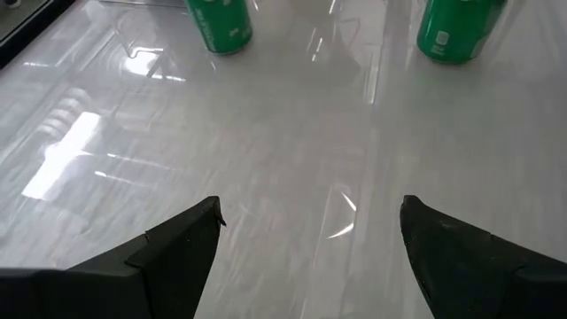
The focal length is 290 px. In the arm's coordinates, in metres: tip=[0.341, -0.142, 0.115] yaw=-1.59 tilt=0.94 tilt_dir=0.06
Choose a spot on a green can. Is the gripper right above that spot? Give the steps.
Green can: pixel (459, 20)
Spot straight below the gripper: (319, 279)
Gap right in the image ≈ 0.143 m
Gap up in the image ≈ 0.206 m
Image right, in the arm's axes = (cos(yaw), sin(yaw)) = (cos(-1.59), sin(-1.59)) = (-0.019, -1.000)
Image up, in the arm's axes = (-sin(yaw), cos(yaw)) = (1.000, -0.019)
Move = gap right × image right + gap up × image up = 0.143 × (-0.019, -1.000) + 0.206 × (1.000, -0.019) = (0.203, -0.147) m
New position = tip + move = (0.341, -0.142) + (0.203, -0.147) = (0.544, -0.289) m
Length of the move = √(0.203² + (-0.147)²) = 0.251 m
Lined up (within 0.02 m)? 0.251 ≥ 0.02, so no
